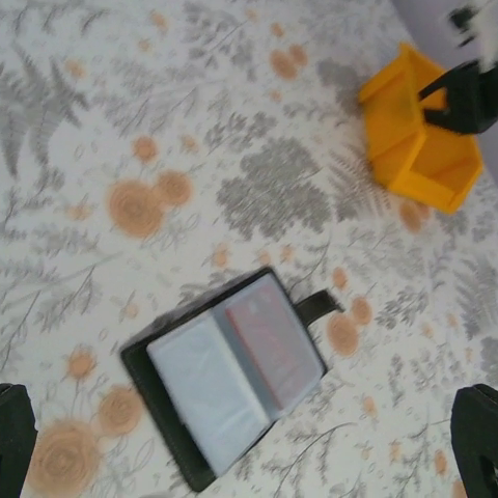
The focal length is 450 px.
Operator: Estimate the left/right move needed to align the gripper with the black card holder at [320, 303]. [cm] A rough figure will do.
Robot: Right: 7 cm
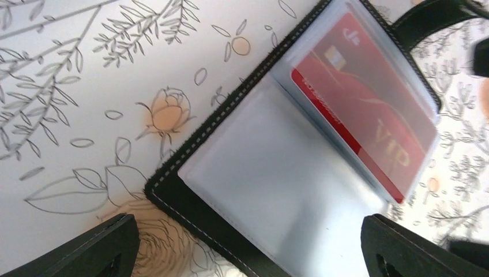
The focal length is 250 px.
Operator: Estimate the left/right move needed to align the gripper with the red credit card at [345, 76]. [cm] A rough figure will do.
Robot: Right: 5 cm
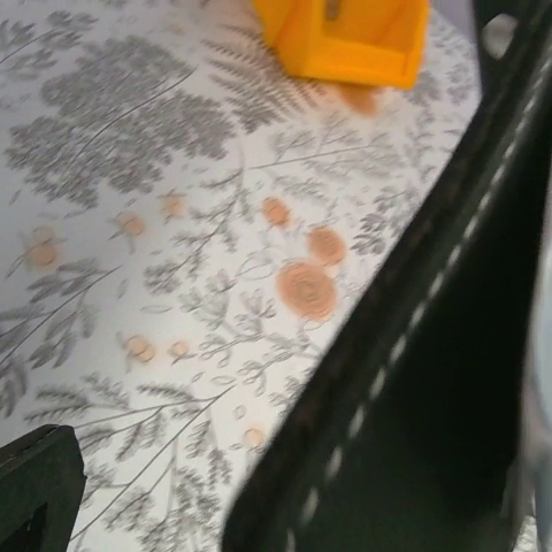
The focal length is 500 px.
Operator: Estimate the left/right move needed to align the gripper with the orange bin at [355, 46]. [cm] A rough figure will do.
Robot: Right: 3 cm
